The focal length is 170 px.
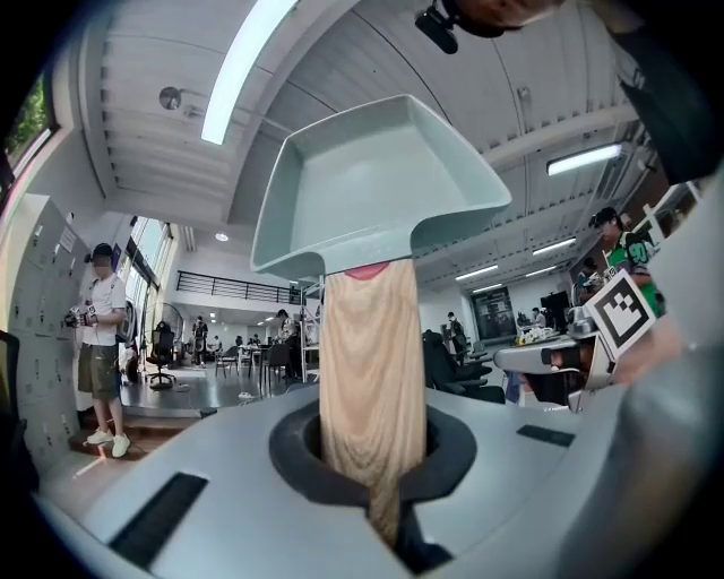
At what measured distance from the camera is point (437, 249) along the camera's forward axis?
3.697m

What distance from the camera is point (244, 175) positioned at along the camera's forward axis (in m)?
1.542

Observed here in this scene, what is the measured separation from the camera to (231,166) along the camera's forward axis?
4.492ft

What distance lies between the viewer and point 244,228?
2.207m

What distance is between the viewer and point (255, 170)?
1.508 m

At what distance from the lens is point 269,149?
1.322 metres

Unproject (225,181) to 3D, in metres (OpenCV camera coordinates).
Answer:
(-1.698, -1.347, 1.531)

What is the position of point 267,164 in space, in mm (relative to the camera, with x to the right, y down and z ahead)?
(-1072, -1404, 1482)

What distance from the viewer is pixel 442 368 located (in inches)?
56.87

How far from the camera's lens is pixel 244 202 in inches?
76.09

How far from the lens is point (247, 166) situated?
56.57 inches
